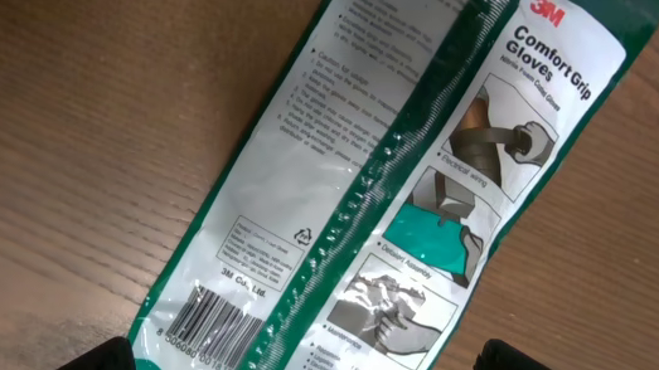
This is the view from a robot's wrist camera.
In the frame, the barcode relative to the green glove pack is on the left.
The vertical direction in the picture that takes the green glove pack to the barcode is down.
